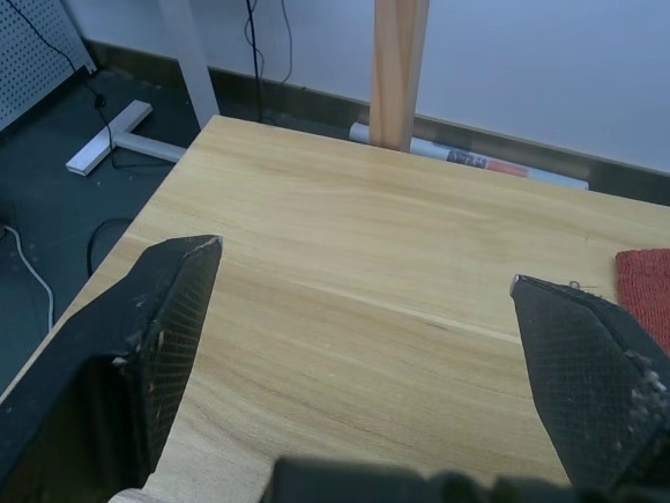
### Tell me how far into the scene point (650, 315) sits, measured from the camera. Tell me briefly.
19.0 centimeters or so.

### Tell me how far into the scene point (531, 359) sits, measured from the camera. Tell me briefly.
9.6 centimeters or so.

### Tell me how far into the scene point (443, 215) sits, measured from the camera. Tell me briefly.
25.9 centimeters or so.

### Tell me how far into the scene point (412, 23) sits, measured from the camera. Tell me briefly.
24.2 centimeters or so.

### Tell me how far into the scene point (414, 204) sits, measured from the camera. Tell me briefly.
26.8 centimeters or so.

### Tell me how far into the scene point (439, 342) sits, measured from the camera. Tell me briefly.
21.3 centimeters or so.

